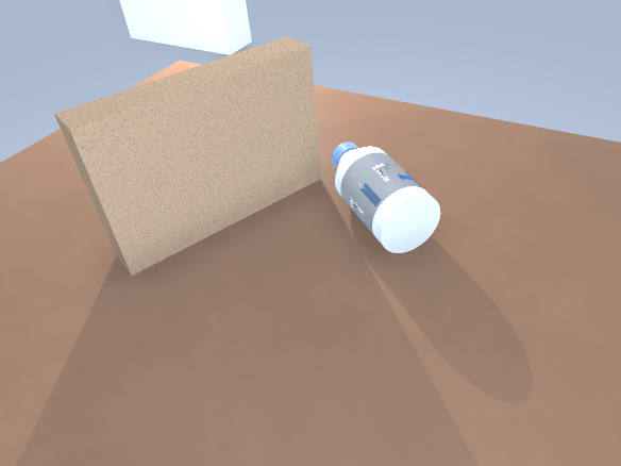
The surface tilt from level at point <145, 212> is 90°.
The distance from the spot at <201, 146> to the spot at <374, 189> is 0.150 m.
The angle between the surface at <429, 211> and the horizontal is 90°.
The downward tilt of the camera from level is 41°.
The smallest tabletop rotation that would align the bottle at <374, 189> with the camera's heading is 20°.
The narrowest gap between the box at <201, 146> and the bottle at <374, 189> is 0.015 m.
